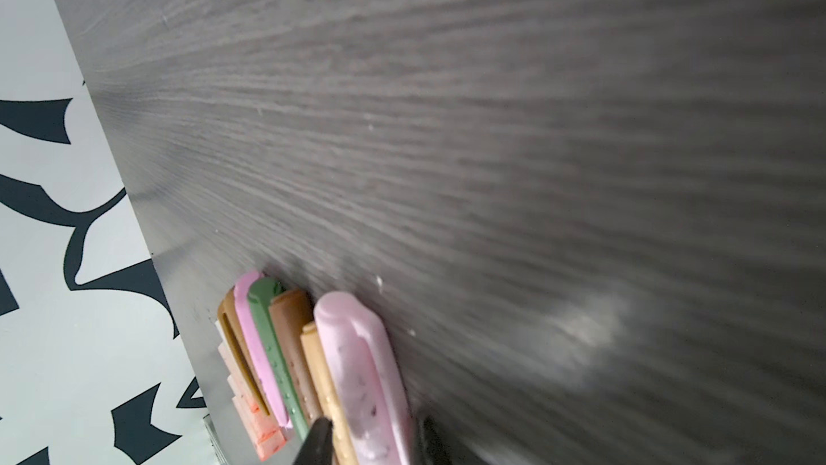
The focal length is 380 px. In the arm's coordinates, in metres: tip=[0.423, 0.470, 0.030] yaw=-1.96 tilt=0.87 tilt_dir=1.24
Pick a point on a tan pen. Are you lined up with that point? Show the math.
Tan pen: pixel (309, 340)
Where the gripper would land, going straight down: (383, 435)
Offset right in the picture ≈ -0.025 m
Offset up in the picture ≈ 0.014 m
Picture right, in the arm's axes = (cos(yaw), sin(yaw)) = (cos(-1.96), sin(-1.96)) = (-0.379, -0.925)
Picture up, in the arm's axes = (-sin(yaw), cos(yaw)) = (0.925, -0.379)
Move = offset right · picture right + offset up · picture up = -0.025 · (-0.379, -0.925) + 0.014 · (0.925, -0.379) = (0.022, 0.018) m
Goal = tip + move = (0.423, 0.470) + (0.022, 0.018) = (0.445, 0.488) m
Distance to move = √(0.022² + 0.018²) = 0.028 m
Lined up (within 0.02 m)? 0.028 ≥ 0.02, so no
